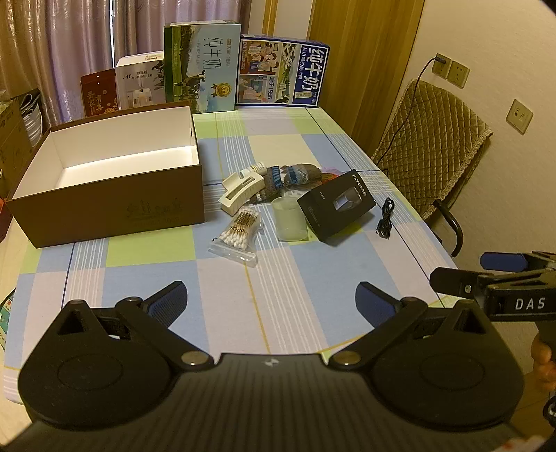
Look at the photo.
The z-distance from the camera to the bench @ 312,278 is 36.6 cm.
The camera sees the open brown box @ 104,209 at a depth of 32.4 cm.
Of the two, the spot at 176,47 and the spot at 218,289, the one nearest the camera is the spot at 218,289.
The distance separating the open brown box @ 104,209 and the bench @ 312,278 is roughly 32.4 cm.
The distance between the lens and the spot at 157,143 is 52.2 cm.
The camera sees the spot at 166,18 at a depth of 102.9 cm.
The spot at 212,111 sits 69.5 cm from the camera.
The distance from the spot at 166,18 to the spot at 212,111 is 96.9 cm.
